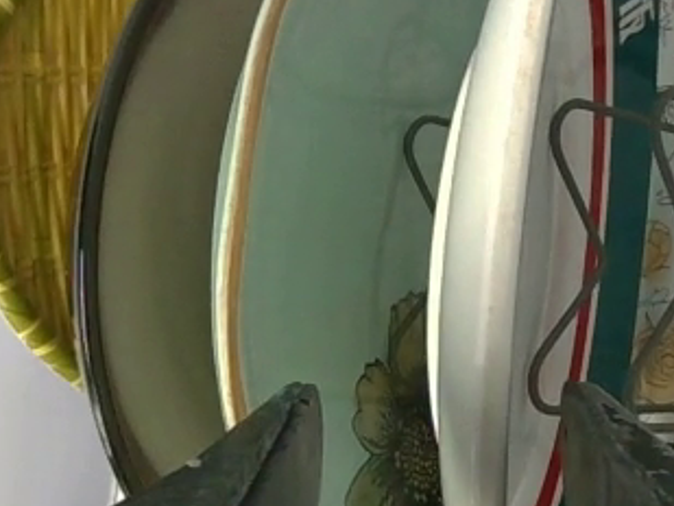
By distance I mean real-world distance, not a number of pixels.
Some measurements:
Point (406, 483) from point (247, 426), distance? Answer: 17.5cm
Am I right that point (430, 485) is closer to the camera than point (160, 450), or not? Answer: No
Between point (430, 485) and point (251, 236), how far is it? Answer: 15.3cm
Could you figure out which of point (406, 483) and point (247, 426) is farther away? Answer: Point (406, 483)
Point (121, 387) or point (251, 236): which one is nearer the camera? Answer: Point (251, 236)
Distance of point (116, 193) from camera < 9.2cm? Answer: No
